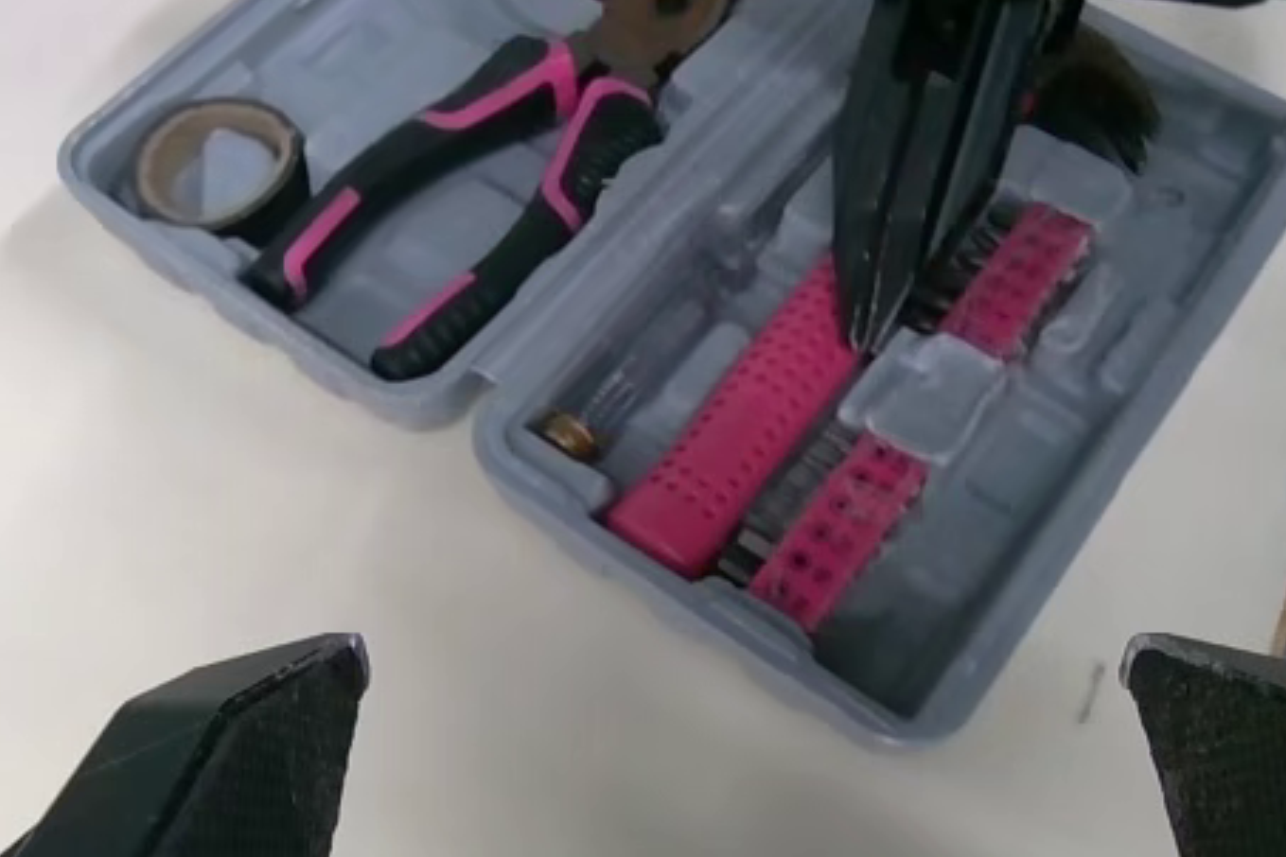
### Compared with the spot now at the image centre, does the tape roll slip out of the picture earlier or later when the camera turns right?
earlier

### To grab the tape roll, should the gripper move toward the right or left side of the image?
left

